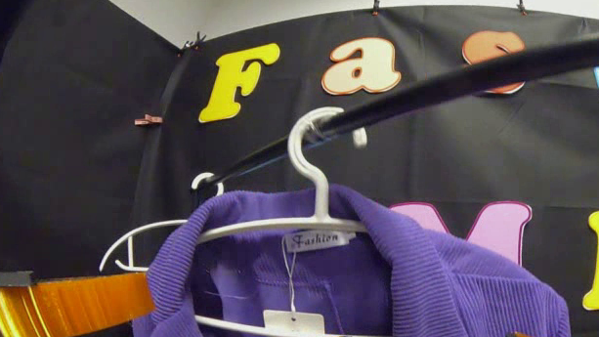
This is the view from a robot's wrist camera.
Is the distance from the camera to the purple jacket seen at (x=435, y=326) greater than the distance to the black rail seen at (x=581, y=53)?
Yes.

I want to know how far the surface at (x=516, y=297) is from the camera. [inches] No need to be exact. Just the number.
6

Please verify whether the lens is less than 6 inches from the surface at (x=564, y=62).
Yes.

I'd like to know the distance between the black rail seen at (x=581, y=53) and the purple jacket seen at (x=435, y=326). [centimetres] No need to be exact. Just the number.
19

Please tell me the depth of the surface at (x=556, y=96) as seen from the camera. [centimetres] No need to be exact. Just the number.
60

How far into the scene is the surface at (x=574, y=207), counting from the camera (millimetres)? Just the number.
500

